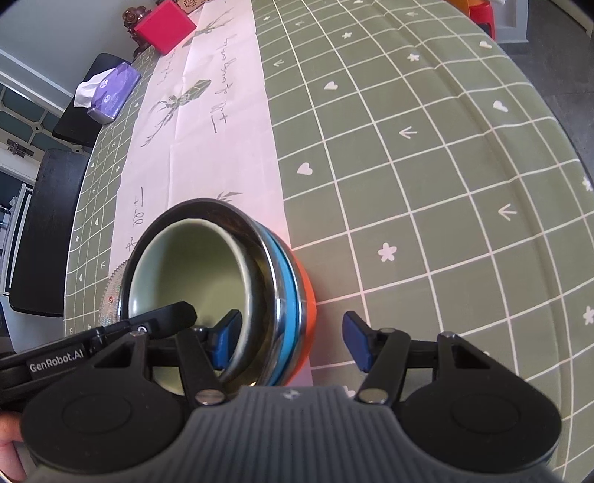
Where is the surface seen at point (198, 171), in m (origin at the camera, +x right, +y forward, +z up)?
(-0.114, 0.316, 0.095)

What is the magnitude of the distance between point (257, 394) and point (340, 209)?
18.5 centimetres

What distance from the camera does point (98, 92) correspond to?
0.500 m

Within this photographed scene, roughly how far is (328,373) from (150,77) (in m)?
0.736

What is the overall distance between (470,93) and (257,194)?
235mm

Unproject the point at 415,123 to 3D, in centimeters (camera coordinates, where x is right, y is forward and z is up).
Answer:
(11.0, 21.2, 11.3)

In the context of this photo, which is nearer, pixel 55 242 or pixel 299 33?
pixel 299 33

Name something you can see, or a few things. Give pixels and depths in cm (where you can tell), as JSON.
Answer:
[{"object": "orange bowl", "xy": [309, 315]}, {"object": "tissue pack", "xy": [109, 93], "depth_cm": 51.4}, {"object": "green checked tablecloth", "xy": [427, 185], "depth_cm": 19.6}, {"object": "pale green ceramic bowl", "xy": [193, 267]}, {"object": "red box", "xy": [165, 26], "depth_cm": 48.1}]

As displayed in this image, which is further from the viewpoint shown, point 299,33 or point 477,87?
point 299,33

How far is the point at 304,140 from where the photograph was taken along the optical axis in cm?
25.9

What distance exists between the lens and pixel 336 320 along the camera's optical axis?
7.94 inches

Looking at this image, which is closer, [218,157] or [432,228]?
[432,228]

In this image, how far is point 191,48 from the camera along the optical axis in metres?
0.473

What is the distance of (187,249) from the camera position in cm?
14.4

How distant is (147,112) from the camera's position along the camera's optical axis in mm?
455

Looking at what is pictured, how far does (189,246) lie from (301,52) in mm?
316

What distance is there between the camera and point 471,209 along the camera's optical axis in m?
0.176

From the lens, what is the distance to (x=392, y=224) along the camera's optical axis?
0.202 metres
